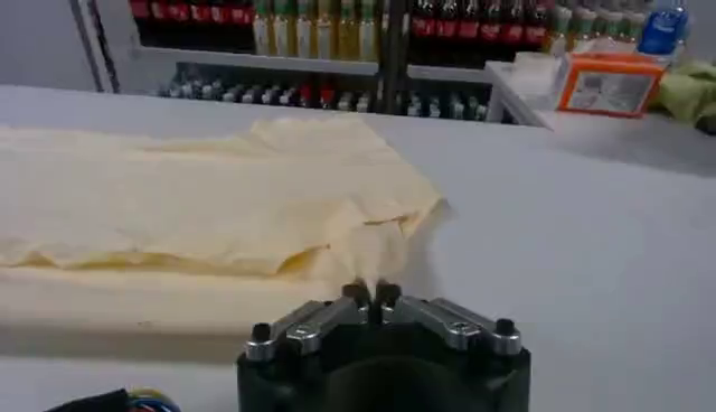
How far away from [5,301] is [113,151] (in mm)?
240

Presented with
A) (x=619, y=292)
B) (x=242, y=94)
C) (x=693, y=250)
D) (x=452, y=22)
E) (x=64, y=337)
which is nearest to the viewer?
(x=64, y=337)

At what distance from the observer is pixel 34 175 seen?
1.234 feet

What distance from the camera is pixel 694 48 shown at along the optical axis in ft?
3.885

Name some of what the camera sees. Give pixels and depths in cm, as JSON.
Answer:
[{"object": "T-shirt", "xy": [203, 202], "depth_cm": 34.9}]

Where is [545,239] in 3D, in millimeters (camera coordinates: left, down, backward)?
(-168, 24, -338)

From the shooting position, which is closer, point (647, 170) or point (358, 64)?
point (647, 170)

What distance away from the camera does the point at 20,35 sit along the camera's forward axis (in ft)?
6.363

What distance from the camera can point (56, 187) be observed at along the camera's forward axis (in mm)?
357

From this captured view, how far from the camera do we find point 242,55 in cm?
126.6

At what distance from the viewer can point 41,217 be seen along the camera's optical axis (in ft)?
1.027

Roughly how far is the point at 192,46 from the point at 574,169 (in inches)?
51.80

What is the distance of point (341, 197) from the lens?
361 millimetres

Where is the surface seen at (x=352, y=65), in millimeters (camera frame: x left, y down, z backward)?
(32, -501, -1257)

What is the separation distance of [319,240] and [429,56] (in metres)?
1.131

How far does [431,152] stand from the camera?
0.486m

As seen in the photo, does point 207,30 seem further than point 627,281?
Yes

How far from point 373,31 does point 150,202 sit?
3.564 ft
